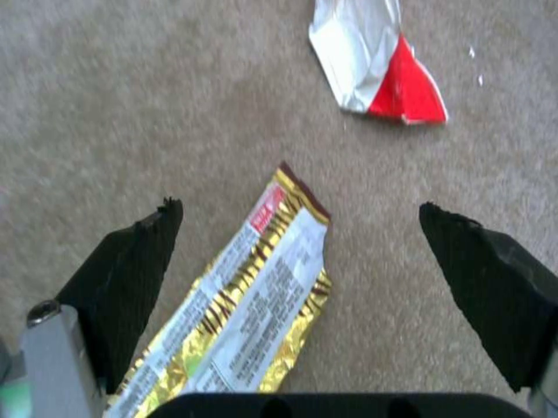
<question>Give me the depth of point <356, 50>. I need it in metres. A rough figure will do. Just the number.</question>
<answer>0.23</answer>
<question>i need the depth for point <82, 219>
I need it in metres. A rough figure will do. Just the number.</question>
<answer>0.19</answer>
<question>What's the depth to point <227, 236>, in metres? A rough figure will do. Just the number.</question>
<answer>0.20</answer>
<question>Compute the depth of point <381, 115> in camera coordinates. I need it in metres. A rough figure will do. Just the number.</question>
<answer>0.23</answer>
